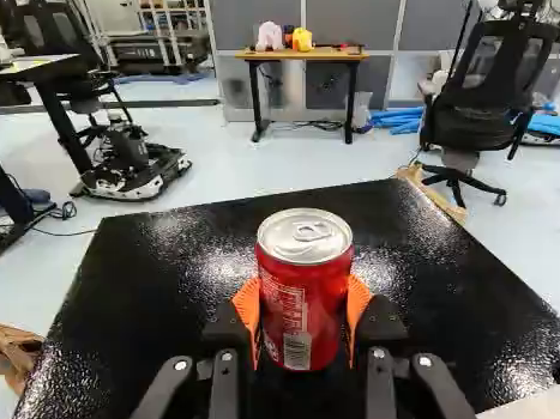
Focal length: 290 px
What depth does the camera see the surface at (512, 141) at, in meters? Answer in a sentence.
Relative to the camera, the surface at (512, 141) sits at a depth of 1.598 m.
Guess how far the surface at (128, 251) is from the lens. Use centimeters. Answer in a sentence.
The surface at (128, 251) appears at a camera distance of 35.3 cm.
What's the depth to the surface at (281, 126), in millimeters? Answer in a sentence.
The z-distance from the camera to the surface at (281, 126) is 3025 mm.
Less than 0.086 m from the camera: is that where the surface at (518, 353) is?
No.
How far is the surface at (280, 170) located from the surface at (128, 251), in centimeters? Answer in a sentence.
The direct distance between the surface at (280, 170) and the surface at (128, 251) works out to 194.5 cm.
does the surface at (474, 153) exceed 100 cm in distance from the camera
Yes.
